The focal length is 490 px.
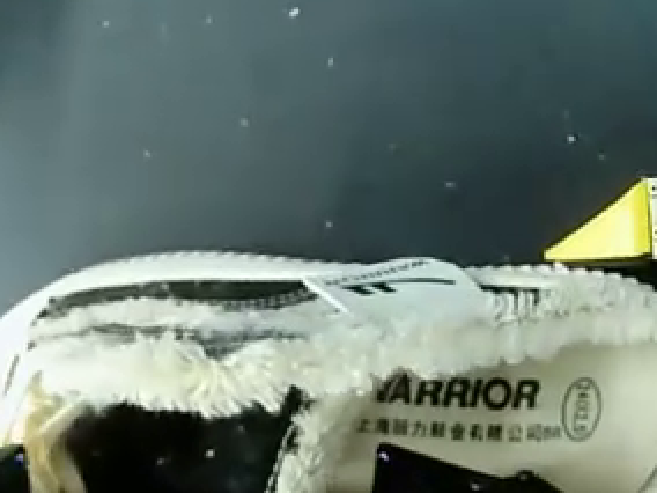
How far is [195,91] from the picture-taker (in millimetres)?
183

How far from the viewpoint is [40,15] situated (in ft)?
0.702

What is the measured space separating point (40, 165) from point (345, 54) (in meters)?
0.153

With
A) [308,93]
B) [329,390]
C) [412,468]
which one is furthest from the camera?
[308,93]

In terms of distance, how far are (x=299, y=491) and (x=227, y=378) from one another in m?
0.031

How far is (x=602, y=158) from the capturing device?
5.59 inches

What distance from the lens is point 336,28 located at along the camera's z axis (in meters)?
0.169

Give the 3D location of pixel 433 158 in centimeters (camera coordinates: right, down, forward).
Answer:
(3.5, -2.9, 15.8)

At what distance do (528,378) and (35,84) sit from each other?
25.2 centimetres

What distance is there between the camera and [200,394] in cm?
6.3

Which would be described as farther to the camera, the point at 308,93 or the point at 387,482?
the point at 308,93

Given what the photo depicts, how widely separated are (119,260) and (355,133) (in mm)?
108

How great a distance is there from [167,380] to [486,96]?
13.7 centimetres

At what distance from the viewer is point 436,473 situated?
0.088 m

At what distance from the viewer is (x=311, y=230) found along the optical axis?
0.167m

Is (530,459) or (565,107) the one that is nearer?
(530,459)

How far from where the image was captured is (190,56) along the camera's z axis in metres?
0.185

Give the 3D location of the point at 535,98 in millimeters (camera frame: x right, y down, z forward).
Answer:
(72, -49, 149)

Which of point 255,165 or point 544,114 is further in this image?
point 255,165

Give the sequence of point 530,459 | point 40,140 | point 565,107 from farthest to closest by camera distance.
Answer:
point 40,140 > point 565,107 > point 530,459

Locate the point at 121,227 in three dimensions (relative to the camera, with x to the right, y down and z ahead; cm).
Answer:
(-8.5, -0.8, 18.9)

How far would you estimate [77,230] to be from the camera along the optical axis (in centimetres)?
19.5

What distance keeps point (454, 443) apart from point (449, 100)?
0.348ft
